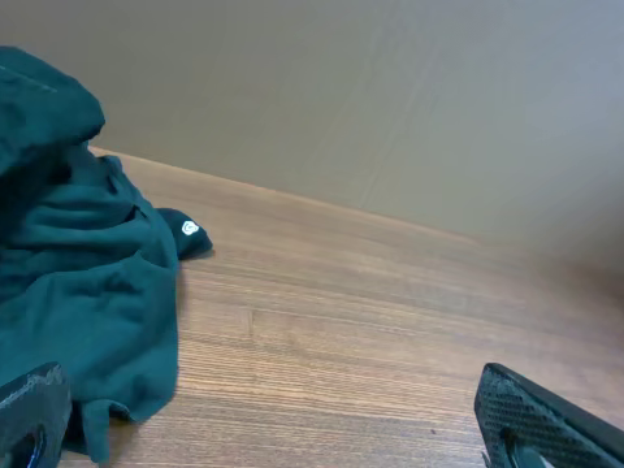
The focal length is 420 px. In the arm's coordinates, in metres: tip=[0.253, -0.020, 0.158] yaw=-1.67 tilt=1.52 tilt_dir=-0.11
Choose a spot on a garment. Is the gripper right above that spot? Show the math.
Garment: pixel (20, 265)
Where the gripper would land: below the image
Error right in the image ≈ -0.137 m
Error up in the image ≈ 0.160 m
Image right, in the arm's axes = (cos(yaw), sin(yaw)) = (cos(-1.67), sin(-1.67)) = (-0.099, -0.995)
Image up, in the arm's axes = (-sin(yaw), cos(yaw)) = (0.995, -0.099)
Move = error right × image right + error up × image up = -0.137 × (-0.099, -0.995) + 0.160 × (0.995, -0.099) = (0.173, 0.120) m
Goal = tip + move = (0.253, -0.020) + (0.173, 0.120) = (0.426, 0.100) m
Distance to move = √(0.173² + 0.120²) = 0.211 m
Lined up (within 0.02 m)? 0.211 ≥ 0.02, so no
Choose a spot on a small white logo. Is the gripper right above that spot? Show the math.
Small white logo: pixel (190, 228)
Where the gripper would land: below the image
Error right in the image ≈ -0.046 m
Error up in the image ≈ 0.315 m
Image right, in the arm's axes = (cos(yaw), sin(yaw)) = (cos(-1.67), sin(-1.67)) = (-0.099, -0.995)
Image up, in the arm's axes = (-sin(yaw), cos(yaw)) = (0.995, -0.099)
Move = error right × image right + error up × image up = -0.046 × (-0.099, -0.995) + 0.315 × (0.995, -0.099) = (0.318, 0.015) m
Goal = tip + move = (0.253, -0.020) + (0.318, 0.015) = (0.571, -0.005) m
Distance to move = √(0.318² + 0.015²) = 0.318 m
Lined up (within 0.02 m)? 0.318 ≥ 0.02, so no
